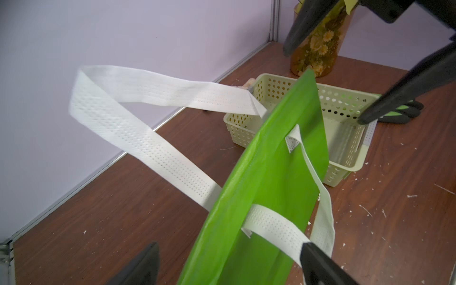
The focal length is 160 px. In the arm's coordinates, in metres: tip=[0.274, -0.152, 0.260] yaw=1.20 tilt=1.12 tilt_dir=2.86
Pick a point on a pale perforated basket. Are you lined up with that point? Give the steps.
Pale perforated basket: at (349, 135)
Where the gripper would land if it went straight down: (252, 270)
Offset right in the picture ≈ 0.264 m
Offset up in the picture ≈ 0.257 m
Picture right, in the arm's axes = (cos(yaw), sin(yaw)) = (cos(1.20), sin(1.20)) = (0.362, 0.932)
Picture up, in the arm's axes = (-sin(yaw), cos(yaw)) = (-0.932, 0.362)
Move = offset right × picture right + offset up × picture up = 0.264 × (0.362, 0.932) + 0.257 × (-0.932, 0.362) = (-0.144, 0.339) m
Target = tip + move = (0.274, -0.152) + (-0.144, 0.339) = (0.130, 0.187) m
Distance to move = √((-0.144)² + 0.339²) = 0.368 m
Lined up (within 0.02 m)? 0.368 ≥ 0.02, so no
